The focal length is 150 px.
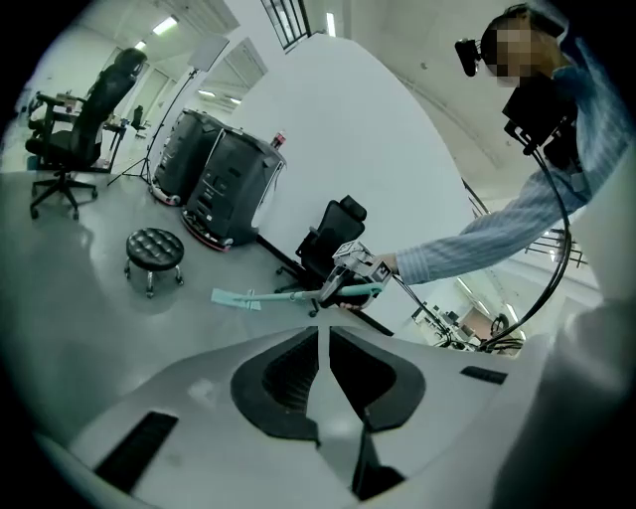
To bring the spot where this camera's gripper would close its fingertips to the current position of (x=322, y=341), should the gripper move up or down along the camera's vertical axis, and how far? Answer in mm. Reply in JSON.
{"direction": "down", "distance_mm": 687}

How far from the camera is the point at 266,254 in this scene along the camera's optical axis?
1847 mm

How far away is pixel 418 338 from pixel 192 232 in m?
4.700

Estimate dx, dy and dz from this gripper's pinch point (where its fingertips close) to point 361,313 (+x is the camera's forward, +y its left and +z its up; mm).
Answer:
(1863, -554, -770)

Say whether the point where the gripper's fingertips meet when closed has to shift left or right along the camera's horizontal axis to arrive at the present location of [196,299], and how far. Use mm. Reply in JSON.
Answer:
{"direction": "left", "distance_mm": 779}

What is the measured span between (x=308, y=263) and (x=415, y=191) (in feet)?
5.078

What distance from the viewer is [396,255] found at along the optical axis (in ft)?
1.116

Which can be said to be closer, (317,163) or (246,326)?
(246,326)

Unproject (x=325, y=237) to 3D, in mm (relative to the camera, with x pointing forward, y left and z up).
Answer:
(1631, -51, 193)

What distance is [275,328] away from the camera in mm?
1005

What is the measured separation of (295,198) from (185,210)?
1205 millimetres

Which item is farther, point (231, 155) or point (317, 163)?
point (317, 163)

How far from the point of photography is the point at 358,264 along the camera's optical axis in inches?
14.00

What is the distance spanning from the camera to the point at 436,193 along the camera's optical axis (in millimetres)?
1539

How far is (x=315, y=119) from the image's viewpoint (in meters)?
1.468

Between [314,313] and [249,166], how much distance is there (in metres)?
1.433

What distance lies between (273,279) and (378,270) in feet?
4.445

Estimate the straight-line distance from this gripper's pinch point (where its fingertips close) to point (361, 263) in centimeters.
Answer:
26.2

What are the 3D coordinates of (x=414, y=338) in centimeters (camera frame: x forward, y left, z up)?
(284.3, -215.0, -192.1)

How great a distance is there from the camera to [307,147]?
5.131 feet

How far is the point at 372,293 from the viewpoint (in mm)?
317

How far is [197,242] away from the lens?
114.9 centimetres

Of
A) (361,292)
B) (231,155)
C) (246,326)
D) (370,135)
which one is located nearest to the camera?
(361,292)

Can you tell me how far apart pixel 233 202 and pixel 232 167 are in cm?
29.4

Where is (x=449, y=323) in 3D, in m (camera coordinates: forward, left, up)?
(5.231, -5.863, -3.145)

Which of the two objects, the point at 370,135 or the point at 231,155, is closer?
the point at 231,155

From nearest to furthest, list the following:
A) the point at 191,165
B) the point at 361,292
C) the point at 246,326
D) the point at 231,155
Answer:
the point at 361,292 → the point at 246,326 → the point at 231,155 → the point at 191,165
